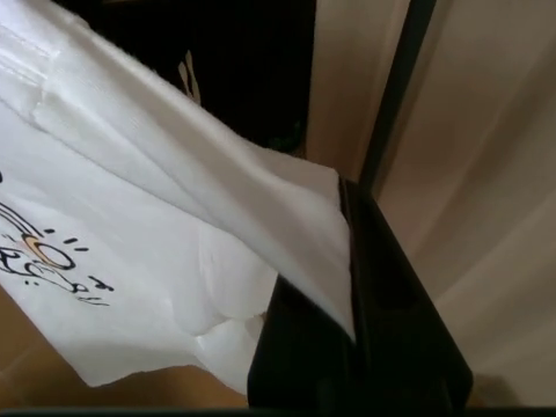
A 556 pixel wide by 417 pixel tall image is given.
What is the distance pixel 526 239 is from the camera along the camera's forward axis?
0.706m

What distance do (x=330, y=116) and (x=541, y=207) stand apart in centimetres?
46.0

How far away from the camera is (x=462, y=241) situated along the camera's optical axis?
32.28 inches

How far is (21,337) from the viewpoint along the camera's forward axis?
1181 millimetres

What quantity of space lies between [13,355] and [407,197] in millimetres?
1214

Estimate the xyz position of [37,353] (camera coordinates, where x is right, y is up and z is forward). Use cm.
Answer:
(-71.3, -43.4, 115.4)

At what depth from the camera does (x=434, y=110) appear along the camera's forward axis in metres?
0.634

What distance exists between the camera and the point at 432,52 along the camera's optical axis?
55.9 cm

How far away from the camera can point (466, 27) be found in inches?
19.49

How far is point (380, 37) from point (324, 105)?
0.240 m

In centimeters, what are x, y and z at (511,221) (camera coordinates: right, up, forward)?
(46.0, -2.7, 69.5)

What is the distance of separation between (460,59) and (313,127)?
0.411m

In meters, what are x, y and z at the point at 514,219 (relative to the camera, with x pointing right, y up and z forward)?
(0.460, -0.022, 0.684)

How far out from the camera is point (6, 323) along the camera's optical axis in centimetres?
120.2

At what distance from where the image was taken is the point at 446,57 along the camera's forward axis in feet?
1.797

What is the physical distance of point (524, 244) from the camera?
71.9cm

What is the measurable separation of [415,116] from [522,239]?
1.105 feet
